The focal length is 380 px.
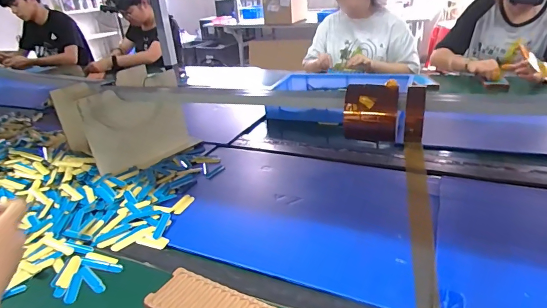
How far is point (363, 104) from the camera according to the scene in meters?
0.656

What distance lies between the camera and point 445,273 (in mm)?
526

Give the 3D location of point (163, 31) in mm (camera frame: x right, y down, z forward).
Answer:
(-488, -544, 1698)

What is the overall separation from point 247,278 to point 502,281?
1.154 feet

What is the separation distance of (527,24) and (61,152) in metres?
1.758

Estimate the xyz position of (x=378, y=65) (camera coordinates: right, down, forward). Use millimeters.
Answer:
(455, -384, 1647)

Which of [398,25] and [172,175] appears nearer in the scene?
[172,175]

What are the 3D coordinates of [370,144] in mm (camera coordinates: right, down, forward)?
(277, -27, 1090)

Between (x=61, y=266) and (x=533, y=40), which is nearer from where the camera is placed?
(x=61, y=266)

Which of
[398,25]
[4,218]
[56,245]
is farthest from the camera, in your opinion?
[398,25]

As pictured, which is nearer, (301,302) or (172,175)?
(301,302)

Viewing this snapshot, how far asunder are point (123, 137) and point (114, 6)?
1.822m

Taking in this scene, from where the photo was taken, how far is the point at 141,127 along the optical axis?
97.6 centimetres

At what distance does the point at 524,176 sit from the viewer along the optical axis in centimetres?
76.4

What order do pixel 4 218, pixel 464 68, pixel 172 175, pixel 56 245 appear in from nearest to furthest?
1. pixel 4 218
2. pixel 56 245
3. pixel 172 175
4. pixel 464 68

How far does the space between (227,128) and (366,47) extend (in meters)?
0.791

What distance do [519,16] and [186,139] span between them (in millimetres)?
1395

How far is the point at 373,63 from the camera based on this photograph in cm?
164.4

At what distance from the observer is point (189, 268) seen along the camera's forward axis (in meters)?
0.588

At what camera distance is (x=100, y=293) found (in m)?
0.580

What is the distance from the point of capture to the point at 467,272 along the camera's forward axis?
0.529m

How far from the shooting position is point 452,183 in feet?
2.445

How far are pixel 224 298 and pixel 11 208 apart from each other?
0.283 meters
